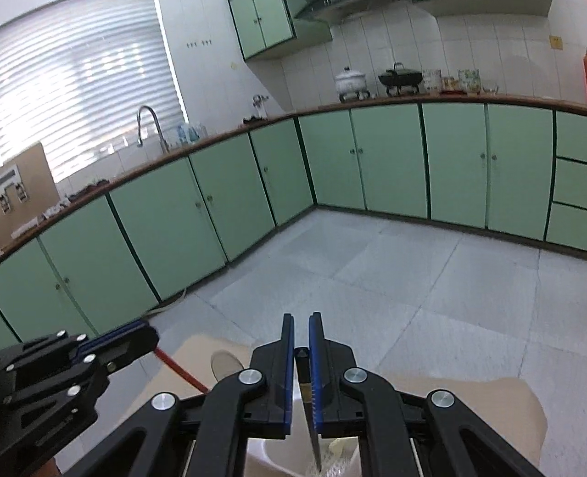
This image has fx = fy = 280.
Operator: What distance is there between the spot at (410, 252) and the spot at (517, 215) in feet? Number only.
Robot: 2
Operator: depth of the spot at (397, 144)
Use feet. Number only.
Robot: 5
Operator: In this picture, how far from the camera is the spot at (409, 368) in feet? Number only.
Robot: 3
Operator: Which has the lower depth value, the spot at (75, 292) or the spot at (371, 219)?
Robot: spot at (75, 292)
